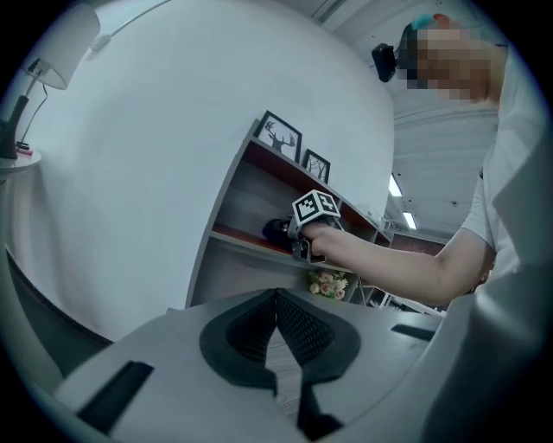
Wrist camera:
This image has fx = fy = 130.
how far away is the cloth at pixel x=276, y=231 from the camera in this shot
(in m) 0.390 m.
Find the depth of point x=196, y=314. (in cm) 6.0 cm.
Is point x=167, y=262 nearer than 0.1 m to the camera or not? No.
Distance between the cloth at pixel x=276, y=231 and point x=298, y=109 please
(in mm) 482 mm.
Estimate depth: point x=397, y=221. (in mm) 2888 mm.
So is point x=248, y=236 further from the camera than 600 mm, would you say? No.
